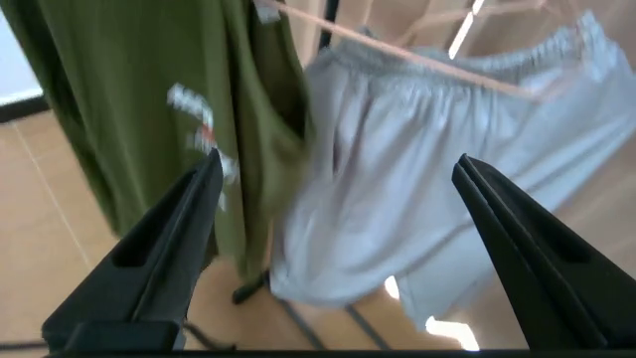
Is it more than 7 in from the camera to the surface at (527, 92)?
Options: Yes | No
Yes

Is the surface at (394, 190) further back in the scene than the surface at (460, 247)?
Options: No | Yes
No

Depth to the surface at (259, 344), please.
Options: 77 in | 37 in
37 in

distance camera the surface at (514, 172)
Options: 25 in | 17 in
17 in

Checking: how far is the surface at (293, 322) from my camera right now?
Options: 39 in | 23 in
39 in

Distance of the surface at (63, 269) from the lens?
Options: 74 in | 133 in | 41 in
41 in

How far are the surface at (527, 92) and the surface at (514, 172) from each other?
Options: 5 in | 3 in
5 in

